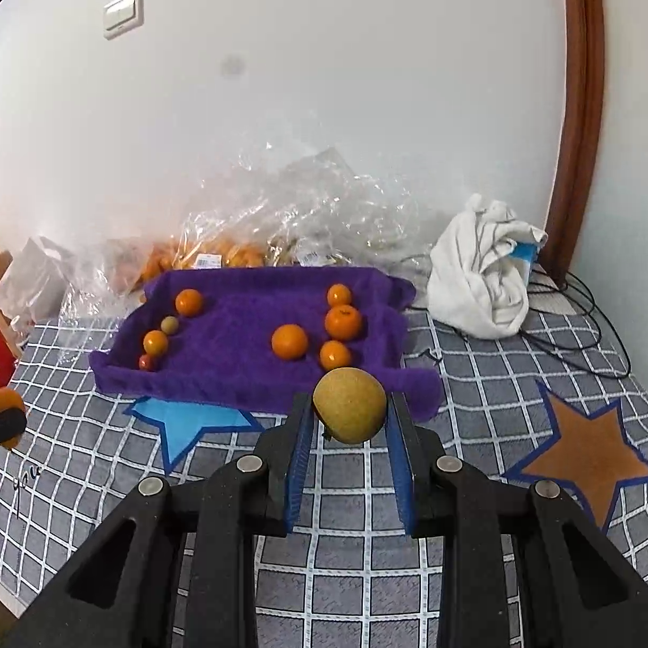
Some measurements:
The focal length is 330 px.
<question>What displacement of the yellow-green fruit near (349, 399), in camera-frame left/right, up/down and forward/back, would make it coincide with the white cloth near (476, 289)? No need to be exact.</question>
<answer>Right 15 centimetres; up 6 centimetres; forward 25 centimetres</answer>
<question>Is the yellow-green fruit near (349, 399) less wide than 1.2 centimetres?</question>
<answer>No</answer>
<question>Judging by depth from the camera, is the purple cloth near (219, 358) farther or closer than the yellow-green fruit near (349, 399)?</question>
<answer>Farther</answer>
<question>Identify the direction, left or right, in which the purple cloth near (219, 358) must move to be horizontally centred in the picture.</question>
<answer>Right</answer>
